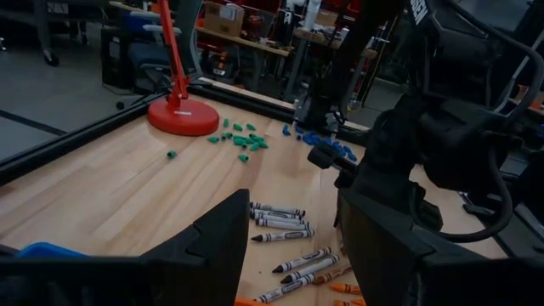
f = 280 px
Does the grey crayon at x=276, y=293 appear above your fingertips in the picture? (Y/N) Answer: N.
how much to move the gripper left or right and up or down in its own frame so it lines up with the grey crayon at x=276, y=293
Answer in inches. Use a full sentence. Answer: To center the grey crayon at x=276, y=293 on the tool axis, the gripper moves 0.3 in left and 7.1 in down.
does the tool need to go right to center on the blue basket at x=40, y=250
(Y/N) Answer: N
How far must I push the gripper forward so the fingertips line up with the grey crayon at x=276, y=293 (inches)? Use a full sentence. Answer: The axial distance from the jaws to the grey crayon at x=276, y=293 is 5.0 in.
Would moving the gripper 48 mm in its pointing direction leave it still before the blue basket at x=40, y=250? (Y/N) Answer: Y
